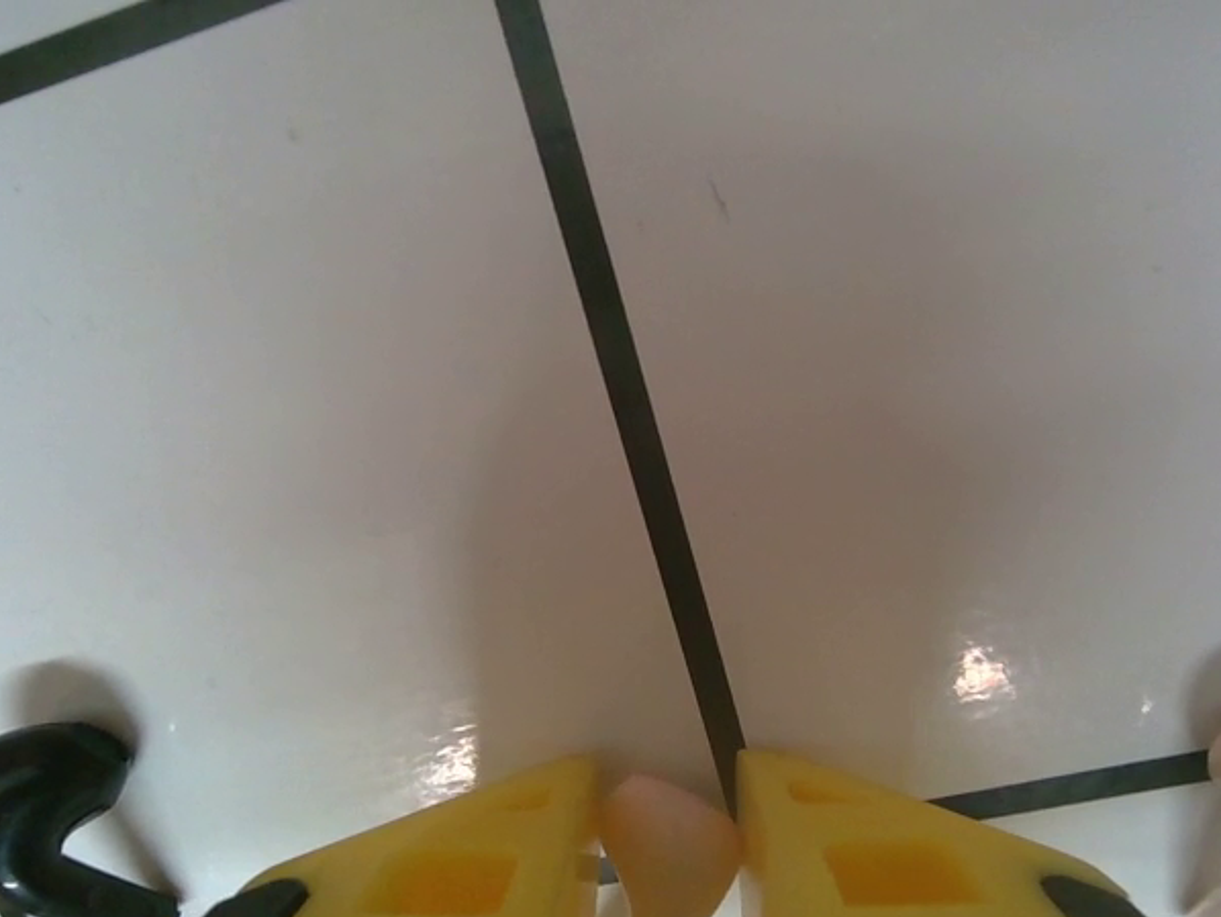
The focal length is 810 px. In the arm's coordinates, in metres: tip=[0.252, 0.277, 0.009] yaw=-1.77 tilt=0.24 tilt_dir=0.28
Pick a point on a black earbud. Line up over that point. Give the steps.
Black earbud: pixel (60, 819)
Spot straight below the gripper: (668, 796)
Offset right in the image ~ -0.070 m
Offset up in the image ~ -0.002 m
Image right, in the arm's axes = (cos(yaw), sin(yaw)) = (cos(-1.77), sin(-1.77)) = (-0.198, -0.980)
Image up, in the arm's axes = (-sin(yaw), cos(yaw)) = (0.980, -0.198)
Move = offset right * image right + offset up * image up = -0.070 * (-0.198, -0.980) + (-0.002) * (0.980, -0.198) = (0.012, 0.069) m
New position = tip + move = (0.252, 0.277) + (0.012, 0.069) = (0.264, 0.346) m
Distance to move = sqrt(0.012**2 + 0.069**2) = 0.070 m
Lined up to begin with (within 0.02 m)? 0.070 >= 0.02, so no
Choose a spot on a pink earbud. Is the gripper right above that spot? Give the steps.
Pink earbud: pixel (670, 869)
Spot straight below the gripper: (668, 796)
Offset right in the image ~ 0.000 m
Offset up in the image ~ -0.007 m
Image right, in the arm's axes = (cos(yaw), sin(yaw)) = (cos(-1.77), sin(-1.77)) = (-0.198, -0.980)
Image up, in the arm's axes = (-sin(yaw), cos(yaw)) = (0.980, -0.198)
Move = offset right * image right + offset up * image up = 0.000 * (-0.198, -0.980) + (-0.007) * (0.980, -0.198) = (-0.007, 0.001) m
New position = tip + move = (0.252, 0.277) + (-0.007, 0.001) = (0.245, 0.278) m
Distance to move = sqrt((-0.007)**2 + 0.001**2) = 0.007 m
Lined up (within 0.02 m)? 0.007 < 0.02, so yes
